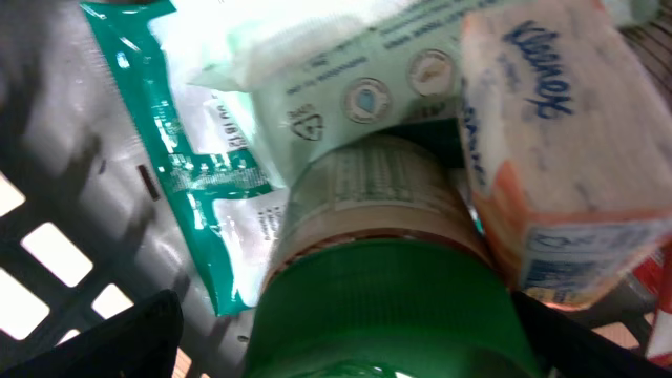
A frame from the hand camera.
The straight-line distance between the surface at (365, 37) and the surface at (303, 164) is 0.041 m.
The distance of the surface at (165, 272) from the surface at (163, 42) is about 0.105 m.
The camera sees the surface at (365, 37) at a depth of 0.087 m.
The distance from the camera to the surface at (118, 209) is 0.147 m.
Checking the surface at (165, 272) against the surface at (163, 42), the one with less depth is the surface at (163, 42).
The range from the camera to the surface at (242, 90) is 0.097 m.
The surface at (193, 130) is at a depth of 0.123 m.
